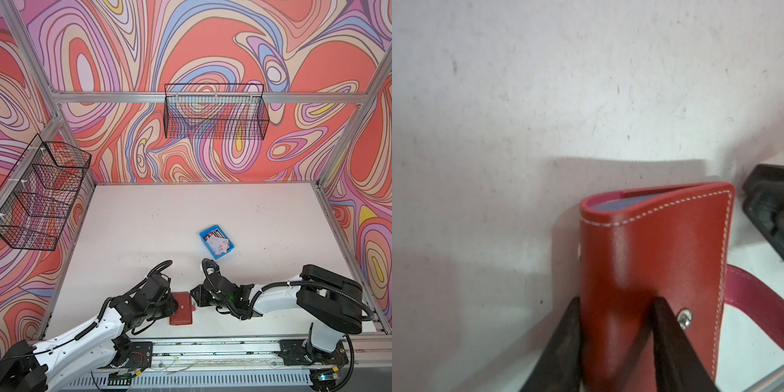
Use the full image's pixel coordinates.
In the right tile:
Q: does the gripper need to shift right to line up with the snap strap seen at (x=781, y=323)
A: yes
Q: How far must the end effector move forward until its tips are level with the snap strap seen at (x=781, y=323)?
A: I'd say 0.7 cm.
